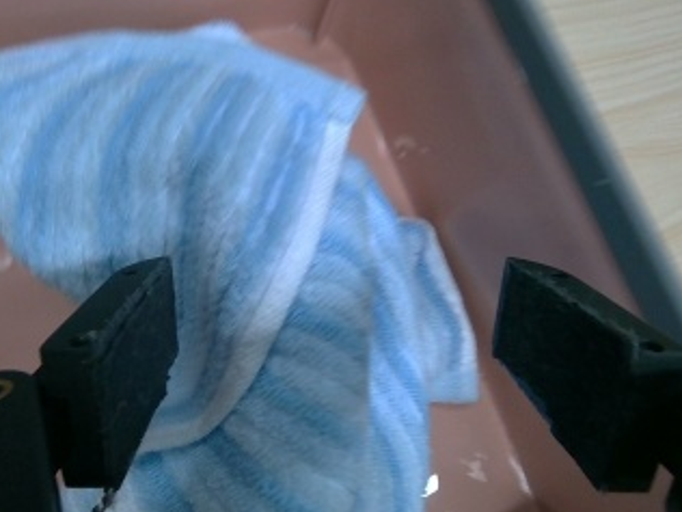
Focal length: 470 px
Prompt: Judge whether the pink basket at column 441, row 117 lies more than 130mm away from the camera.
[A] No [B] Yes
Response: [B] Yes

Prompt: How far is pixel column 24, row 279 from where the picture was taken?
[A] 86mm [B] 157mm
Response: [B] 157mm

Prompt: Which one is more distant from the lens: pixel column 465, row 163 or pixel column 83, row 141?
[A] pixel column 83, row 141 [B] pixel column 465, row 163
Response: [B] pixel column 465, row 163

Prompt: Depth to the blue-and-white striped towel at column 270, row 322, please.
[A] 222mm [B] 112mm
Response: [B] 112mm

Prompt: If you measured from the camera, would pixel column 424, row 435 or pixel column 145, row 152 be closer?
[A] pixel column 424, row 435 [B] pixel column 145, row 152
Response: [B] pixel column 145, row 152

